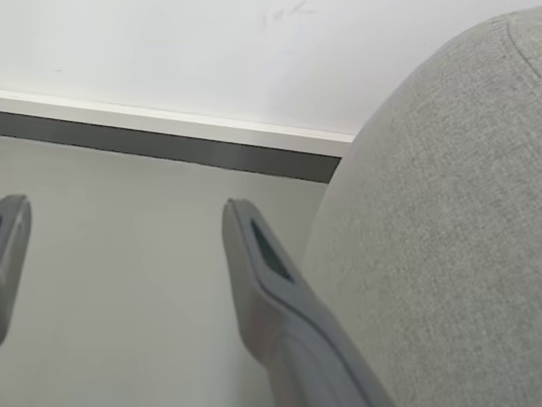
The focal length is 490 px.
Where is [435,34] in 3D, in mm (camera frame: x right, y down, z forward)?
(151, -161, 514)

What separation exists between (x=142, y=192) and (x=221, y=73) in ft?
0.536

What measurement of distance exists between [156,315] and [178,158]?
21.8 cm

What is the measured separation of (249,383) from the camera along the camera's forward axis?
0.436 metres

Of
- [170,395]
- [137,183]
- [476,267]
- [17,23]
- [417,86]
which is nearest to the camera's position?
[476,267]

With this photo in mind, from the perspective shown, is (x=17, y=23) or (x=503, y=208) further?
(x=17, y=23)

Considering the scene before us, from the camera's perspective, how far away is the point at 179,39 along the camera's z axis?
505mm

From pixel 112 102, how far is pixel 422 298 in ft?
1.471

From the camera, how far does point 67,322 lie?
43.1cm

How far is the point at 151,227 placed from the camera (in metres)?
0.533

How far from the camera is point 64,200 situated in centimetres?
53.0

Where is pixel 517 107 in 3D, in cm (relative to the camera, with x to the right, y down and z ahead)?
(9.1, -3.7, 21.5)

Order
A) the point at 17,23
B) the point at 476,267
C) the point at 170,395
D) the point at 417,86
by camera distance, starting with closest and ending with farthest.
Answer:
the point at 476,267 → the point at 417,86 → the point at 170,395 → the point at 17,23

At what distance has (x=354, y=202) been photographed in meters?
0.304

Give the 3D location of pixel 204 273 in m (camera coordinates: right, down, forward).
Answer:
(-0.067, 0.071, 0.506)

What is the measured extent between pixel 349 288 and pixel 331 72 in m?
0.317

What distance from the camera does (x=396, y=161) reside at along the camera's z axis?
0.865ft

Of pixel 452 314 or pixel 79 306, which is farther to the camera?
pixel 79 306

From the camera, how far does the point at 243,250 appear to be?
9.7 centimetres

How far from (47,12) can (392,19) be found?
13.54 inches

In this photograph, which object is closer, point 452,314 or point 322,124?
point 452,314

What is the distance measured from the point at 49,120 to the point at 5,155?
73 mm

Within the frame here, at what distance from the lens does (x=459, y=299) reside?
0.630 ft
